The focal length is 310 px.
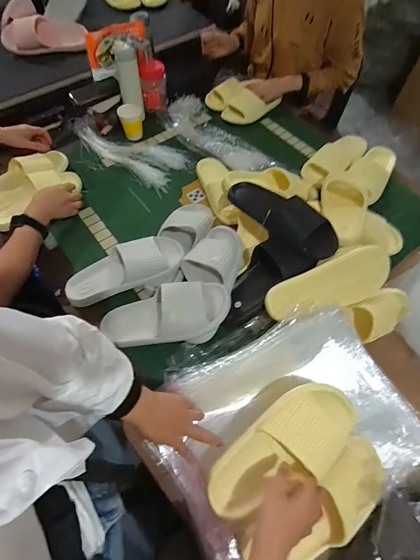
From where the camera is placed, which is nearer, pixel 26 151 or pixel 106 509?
pixel 106 509

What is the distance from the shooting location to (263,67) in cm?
103.2

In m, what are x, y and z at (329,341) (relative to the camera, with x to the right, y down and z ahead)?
(0.225, 0.117, 0.593)

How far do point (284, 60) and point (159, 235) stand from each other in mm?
707

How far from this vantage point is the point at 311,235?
61.8cm

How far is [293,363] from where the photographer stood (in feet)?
1.91

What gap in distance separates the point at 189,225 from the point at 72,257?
0.29 m

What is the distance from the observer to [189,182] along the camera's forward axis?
868 millimetres

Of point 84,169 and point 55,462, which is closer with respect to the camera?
point 55,462

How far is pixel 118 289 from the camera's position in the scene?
2.234 feet

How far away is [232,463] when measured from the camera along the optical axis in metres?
0.49

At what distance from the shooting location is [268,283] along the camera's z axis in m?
0.65

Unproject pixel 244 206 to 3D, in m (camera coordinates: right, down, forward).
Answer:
(0.079, -0.167, 0.718)

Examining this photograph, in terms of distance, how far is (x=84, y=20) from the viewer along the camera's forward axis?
106.2 cm

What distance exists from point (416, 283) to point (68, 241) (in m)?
0.83

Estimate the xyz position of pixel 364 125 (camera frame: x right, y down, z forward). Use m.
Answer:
(0.907, -0.912, 1.845)

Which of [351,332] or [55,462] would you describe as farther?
[351,332]

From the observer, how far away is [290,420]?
495 mm

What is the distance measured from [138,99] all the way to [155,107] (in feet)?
0.28

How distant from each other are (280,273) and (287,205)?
0.455 ft

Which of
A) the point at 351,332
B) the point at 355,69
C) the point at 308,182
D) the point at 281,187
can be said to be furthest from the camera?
the point at 355,69

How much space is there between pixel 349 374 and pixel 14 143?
983 millimetres

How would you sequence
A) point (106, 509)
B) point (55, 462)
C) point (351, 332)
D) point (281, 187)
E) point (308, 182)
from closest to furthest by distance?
1. point (55, 462)
2. point (106, 509)
3. point (351, 332)
4. point (281, 187)
5. point (308, 182)
